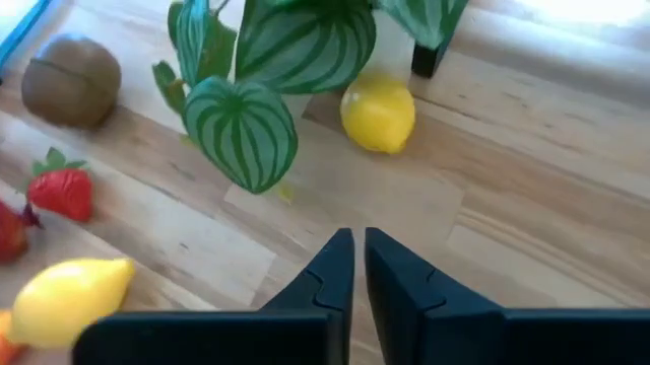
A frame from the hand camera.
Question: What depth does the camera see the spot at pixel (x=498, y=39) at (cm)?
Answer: 23.3 centimetres, roughly.

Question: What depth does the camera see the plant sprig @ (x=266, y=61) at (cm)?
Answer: 16.3 centimetres, roughly.

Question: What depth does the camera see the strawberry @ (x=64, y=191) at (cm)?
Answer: 20.5 centimetres, roughly.

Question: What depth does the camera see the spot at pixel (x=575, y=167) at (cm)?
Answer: 19.4 centimetres, roughly.

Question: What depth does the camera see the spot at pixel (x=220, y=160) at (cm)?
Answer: 16.5 centimetres, roughly.

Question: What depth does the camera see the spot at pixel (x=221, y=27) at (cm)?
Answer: 16.7 centimetres, roughly.

